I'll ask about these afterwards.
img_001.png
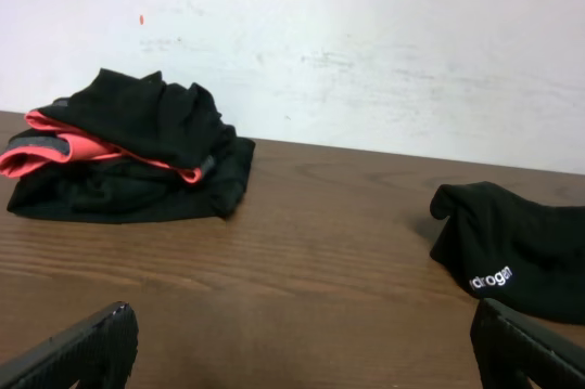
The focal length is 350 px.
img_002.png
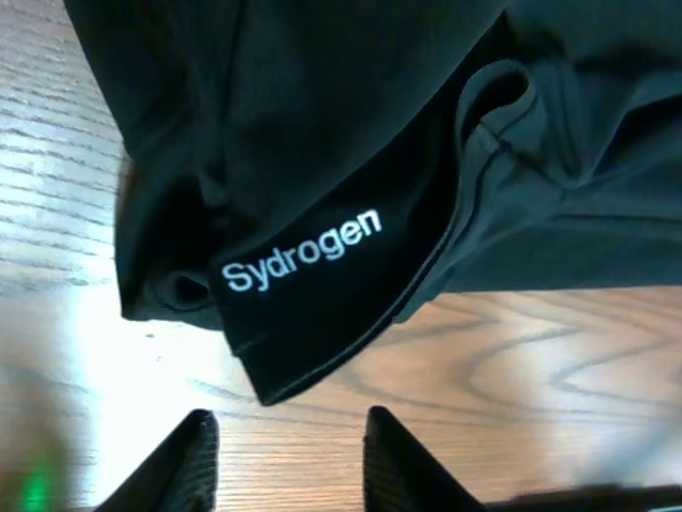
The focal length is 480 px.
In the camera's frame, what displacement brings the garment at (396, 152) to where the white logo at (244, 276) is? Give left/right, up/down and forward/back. 47 mm left, then 39 mm down, then 11 mm back
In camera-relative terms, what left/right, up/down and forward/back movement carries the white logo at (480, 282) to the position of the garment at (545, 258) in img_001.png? 69 mm right, then 22 mm up, then 7 mm forward
